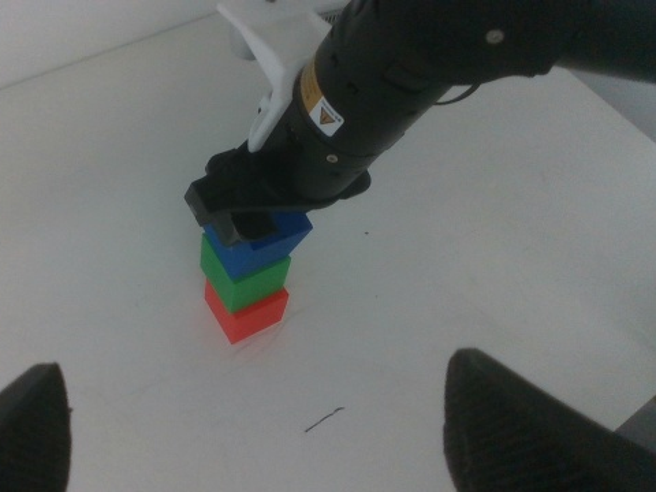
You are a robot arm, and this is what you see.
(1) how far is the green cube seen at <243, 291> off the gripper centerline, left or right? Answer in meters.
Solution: 0.002 m to the left or so.
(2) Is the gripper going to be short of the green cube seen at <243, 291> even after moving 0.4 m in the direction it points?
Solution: No.
